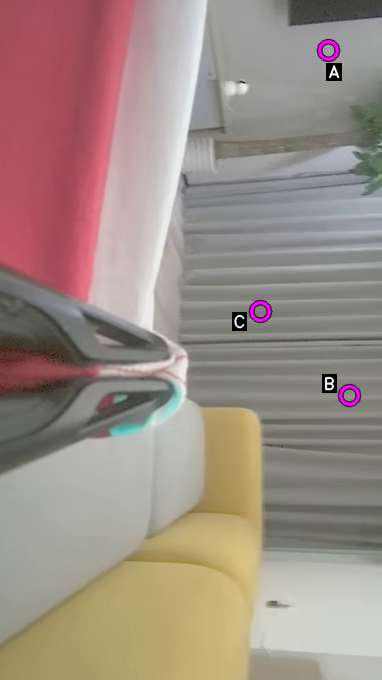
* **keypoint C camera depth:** 3.9 metres.
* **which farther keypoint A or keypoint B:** Keypoint B.
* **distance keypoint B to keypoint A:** 2.3 metres.
